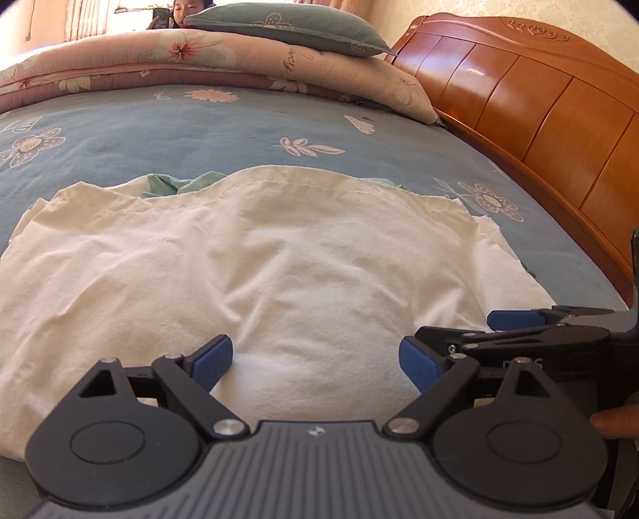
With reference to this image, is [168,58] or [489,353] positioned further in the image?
[168,58]

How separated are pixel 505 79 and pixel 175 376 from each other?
124.0 cm

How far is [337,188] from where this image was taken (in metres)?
0.274

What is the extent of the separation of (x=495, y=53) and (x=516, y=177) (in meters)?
0.573

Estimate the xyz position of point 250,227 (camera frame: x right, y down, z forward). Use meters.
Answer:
(-0.048, -0.031, 0.211)

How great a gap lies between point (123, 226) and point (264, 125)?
0.405 metres

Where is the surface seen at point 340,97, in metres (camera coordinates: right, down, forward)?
(0.081, -0.592, 0.899)

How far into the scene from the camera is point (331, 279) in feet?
0.639

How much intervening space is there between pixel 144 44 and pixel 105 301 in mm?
888

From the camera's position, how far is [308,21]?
2.416 ft

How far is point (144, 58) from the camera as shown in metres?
0.603

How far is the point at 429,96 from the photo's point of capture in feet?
3.669

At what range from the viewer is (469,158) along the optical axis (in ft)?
2.508

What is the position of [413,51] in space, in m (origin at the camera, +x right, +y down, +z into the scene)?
(0.520, -1.170, 1.216)

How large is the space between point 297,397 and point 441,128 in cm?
120.3

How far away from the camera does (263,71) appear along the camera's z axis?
754 millimetres

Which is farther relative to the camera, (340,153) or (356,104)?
(356,104)

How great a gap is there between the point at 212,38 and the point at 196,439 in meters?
0.975

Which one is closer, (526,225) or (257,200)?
(257,200)

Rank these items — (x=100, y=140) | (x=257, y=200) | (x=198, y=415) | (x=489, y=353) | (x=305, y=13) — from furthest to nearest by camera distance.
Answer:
1. (x=305, y=13)
2. (x=100, y=140)
3. (x=257, y=200)
4. (x=489, y=353)
5. (x=198, y=415)

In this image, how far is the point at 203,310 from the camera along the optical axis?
0.161 meters

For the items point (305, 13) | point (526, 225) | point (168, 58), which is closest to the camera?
point (526, 225)

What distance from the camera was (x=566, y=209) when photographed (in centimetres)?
59.6
